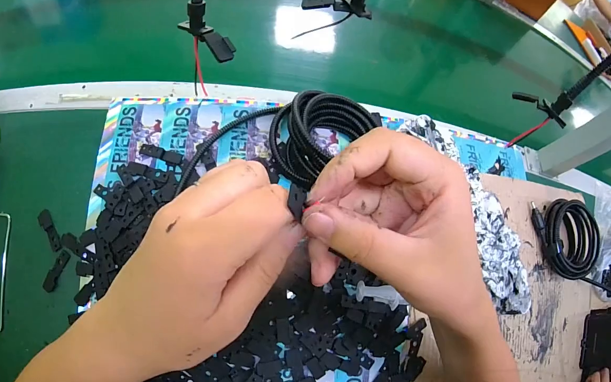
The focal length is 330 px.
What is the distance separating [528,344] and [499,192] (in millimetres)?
216

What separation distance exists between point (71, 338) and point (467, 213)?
241 millimetres

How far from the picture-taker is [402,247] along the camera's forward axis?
0.140 meters

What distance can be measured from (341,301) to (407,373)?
0.118 m

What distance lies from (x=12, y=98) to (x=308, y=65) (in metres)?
1.743

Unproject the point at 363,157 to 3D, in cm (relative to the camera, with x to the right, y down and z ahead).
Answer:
(2.5, -1.5, 14.1)

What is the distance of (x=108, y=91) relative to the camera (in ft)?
1.108

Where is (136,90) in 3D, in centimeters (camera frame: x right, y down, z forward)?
(-20.2, -12.7, 34.4)

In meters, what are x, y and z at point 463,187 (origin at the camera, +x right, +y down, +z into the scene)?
(0.078, -0.003, 0.147)

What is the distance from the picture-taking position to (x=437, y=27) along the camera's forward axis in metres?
0.748

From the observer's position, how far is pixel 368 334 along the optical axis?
0.308 metres

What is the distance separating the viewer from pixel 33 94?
1.034ft

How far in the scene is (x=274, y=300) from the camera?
29.7 cm

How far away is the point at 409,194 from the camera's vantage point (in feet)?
0.520

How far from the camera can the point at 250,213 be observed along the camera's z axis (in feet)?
0.424

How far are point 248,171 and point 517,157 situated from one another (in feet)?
1.499

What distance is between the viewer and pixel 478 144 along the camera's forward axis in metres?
0.411

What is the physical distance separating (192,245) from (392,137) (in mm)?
98
